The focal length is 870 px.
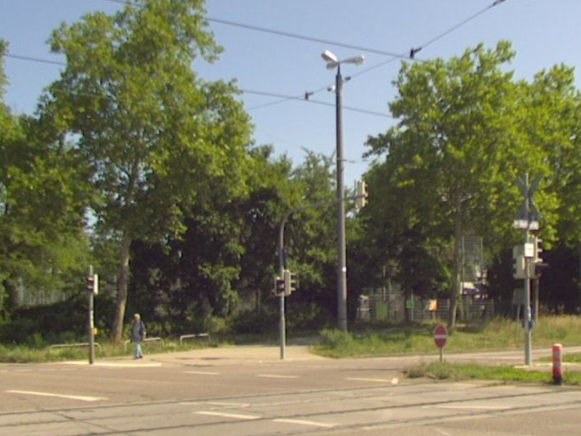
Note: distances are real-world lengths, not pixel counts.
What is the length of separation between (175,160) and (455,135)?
1295 centimetres

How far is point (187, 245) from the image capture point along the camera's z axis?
44886 millimetres

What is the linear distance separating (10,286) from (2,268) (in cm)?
362

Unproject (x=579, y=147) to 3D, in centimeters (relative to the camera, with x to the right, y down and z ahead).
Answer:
(1457, -343, 4443)

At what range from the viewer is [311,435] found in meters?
10.3

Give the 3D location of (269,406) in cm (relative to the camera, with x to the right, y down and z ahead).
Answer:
(-34, 298, 1397)

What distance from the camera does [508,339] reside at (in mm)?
39967

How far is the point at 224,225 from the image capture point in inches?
1686

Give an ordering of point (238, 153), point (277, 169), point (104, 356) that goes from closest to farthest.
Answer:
1. point (104, 356)
2. point (238, 153)
3. point (277, 169)

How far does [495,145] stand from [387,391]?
26922mm

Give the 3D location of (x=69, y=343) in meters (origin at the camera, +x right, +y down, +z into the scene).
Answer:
(-9.05, 5.02, 35.40)

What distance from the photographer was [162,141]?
38721 millimetres

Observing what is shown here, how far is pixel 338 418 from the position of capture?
1211 centimetres

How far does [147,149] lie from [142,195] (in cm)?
203

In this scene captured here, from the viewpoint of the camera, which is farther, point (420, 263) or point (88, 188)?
point (420, 263)

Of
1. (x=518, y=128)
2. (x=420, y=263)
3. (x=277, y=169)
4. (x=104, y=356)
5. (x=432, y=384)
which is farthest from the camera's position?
(x=420, y=263)

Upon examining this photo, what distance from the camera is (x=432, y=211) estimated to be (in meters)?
45.7

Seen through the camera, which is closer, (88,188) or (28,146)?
(88,188)

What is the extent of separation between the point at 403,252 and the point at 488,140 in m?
12.1

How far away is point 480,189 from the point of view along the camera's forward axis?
121ft

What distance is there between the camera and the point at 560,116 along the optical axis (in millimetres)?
44309

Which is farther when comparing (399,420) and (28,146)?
(28,146)

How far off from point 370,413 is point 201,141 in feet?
75.1
